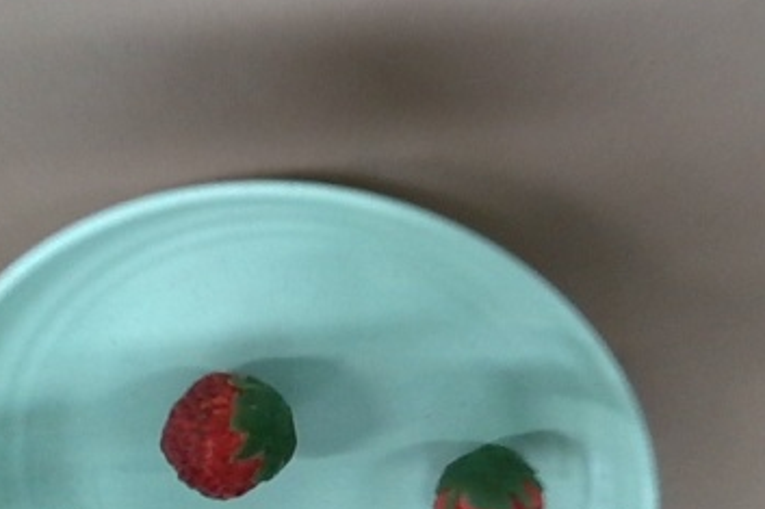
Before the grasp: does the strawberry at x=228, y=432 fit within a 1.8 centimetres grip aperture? No.
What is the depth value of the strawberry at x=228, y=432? Around 21 centimetres.
